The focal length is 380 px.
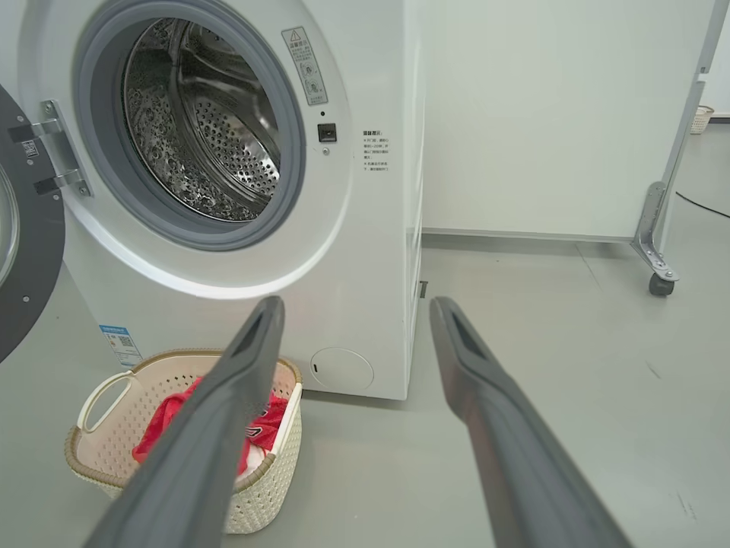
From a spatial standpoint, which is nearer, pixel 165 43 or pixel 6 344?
pixel 6 344

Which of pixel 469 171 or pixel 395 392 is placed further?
pixel 469 171

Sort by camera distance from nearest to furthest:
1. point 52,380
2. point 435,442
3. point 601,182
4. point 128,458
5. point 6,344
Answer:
point 6,344 → point 128,458 → point 435,442 → point 52,380 → point 601,182

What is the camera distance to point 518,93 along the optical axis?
0.882m

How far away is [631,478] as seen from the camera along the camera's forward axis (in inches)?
20.33

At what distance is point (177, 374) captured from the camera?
57.6 cm

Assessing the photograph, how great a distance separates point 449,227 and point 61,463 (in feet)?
3.320

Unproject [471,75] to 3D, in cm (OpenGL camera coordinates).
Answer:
(23.7, 44.6, -88.2)

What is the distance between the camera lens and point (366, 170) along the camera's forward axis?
431 mm

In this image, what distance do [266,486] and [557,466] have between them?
439mm

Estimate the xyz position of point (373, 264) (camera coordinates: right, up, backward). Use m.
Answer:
(0.009, 0.014, -0.490)

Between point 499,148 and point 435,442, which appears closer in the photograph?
point 435,442

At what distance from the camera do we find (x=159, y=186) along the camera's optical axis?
584 mm

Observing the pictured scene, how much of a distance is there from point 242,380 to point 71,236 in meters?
0.647

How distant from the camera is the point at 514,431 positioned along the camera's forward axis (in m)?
0.069

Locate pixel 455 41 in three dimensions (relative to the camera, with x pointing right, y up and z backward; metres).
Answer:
(0.195, 0.506, -0.853)

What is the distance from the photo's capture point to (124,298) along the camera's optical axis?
596 mm

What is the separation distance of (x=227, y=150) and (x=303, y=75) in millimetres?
508

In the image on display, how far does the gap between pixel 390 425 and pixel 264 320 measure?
56.7cm

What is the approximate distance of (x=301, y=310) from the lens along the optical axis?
1.789ft

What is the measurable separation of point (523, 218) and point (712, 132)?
2.292m

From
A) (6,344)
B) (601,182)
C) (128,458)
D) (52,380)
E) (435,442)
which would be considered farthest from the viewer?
(601,182)

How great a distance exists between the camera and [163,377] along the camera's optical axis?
0.567m
